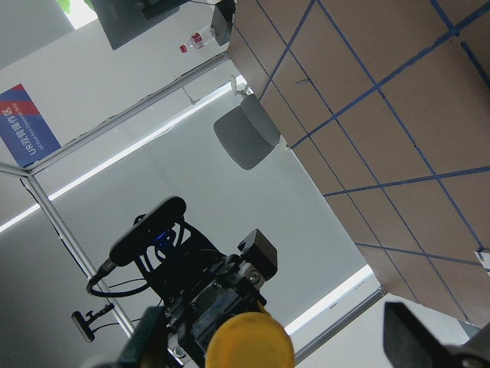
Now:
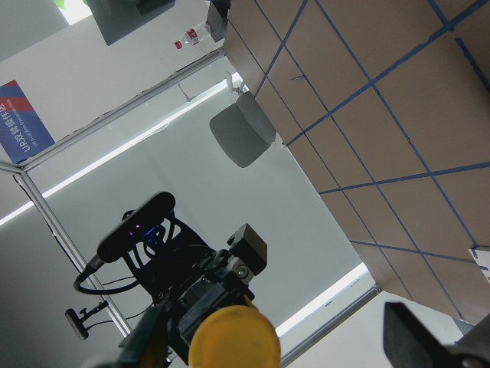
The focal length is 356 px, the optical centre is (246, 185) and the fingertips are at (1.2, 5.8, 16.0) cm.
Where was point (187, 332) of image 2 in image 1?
[201, 337]
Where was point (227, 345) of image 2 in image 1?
[243, 351]
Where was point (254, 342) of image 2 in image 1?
[269, 348]
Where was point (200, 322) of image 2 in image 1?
[216, 328]
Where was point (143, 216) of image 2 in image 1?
[155, 221]
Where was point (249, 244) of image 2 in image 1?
[261, 251]
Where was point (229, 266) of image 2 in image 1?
[241, 272]
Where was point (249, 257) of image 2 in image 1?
[261, 263]
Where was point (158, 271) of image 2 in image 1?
[169, 275]
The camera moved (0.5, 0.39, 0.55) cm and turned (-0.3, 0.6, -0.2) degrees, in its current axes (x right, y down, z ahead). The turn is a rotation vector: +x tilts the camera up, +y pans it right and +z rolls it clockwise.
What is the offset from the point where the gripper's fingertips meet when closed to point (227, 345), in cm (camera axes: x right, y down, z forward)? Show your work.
Match in image 1: (243, 351)
Lens distortion: small
Without the rotation = (243, 351) rotated by (0.3, -0.6, 0.2) degrees = (239, 349)
Shift in x = 239 - 227 = 12 px
Pixels from centre = 239 - 246 = -7 px
Depth = (focal length × move right - pixels from centre × move ahead) / shift = (356 × 0.5 - (-7) × 0.55) / 12 = (178 - (-3.85)) / 12 = 181.85 / 12 = 15.2 cm
Right of the camera = (x - centre x) × depth / focal length = (227 - 246) × 15.2 / 356 = -0.8 cm
Down from the camera = (y - centre y) × depth / focal length = (345 - 185) × 15.2 / 356 = 6.8 cm
Offset = (right, down, depth) - fingertips = (-0.8, 6.8, 15.2) - (1.2, 5.8, 16.0) = (-2.0, 1.0, -0.8) cm
Would closing now pinch that exact spot? maybe
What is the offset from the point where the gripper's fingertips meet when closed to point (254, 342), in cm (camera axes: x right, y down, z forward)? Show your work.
Match in image 1: (269, 348)
Lens distortion: small
Without the rotation = (269, 348) rotated by (0.3, -0.6, 0.2) degrees = (265, 346)
Shift in x = 265 - 254 = 11 px
Pixels from centre = 265 - 246 = 19 px
Depth = (focal length × move right - pixels from centre × move ahead) / shift = (356 × 0.5 - 19 × 0.55) / 11 = (178 - 10.45) / 11 = 167.55 / 11 = 15.2 cm
Right of the camera = (x - centre x) × depth / focal length = (254 - 246) × 15.2 / 356 = 0.3 cm
Down from the camera = (y - centre y) × depth / focal length = (342 - 185) × 15.2 / 356 = 6.7 cm
Offset = (right, down, depth) - fingertips = (0.3, 6.7, 15.2) - (1.2, 5.8, 16.0) = (-0.9, 0.9, -0.8) cm
Would closing now pinch that exact spot? yes
